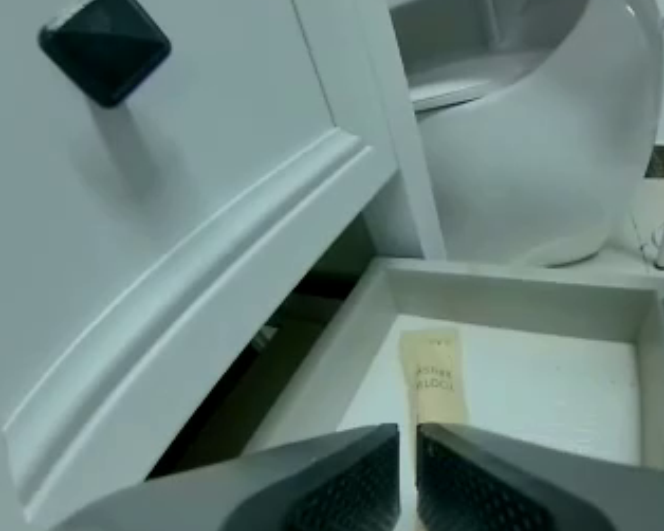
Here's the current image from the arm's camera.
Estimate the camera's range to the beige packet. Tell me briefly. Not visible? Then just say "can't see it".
About 0.201 metres.
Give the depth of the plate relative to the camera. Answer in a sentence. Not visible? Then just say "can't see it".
can't see it
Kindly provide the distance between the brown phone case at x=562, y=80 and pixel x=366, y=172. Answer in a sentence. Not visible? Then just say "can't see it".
can't see it
